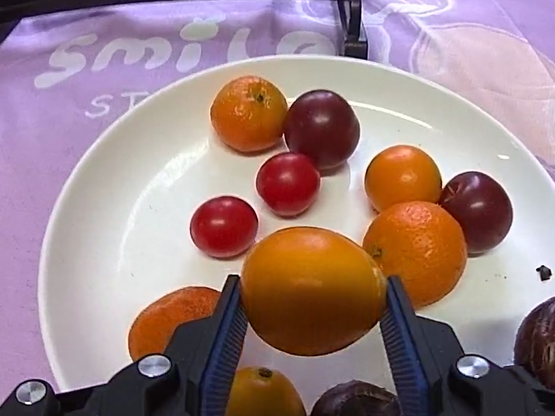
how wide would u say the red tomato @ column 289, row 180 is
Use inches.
Best guess: 1.2 inches.

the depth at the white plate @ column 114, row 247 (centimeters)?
It's 18.5 centimeters away.

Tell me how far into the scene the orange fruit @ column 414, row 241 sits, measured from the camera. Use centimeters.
Roughly 16.0 centimeters.

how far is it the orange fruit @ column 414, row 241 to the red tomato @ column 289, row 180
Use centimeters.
I'd say 6.7 centimeters.

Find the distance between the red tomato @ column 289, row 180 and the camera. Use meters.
Roughly 0.196 meters from the viewpoint.

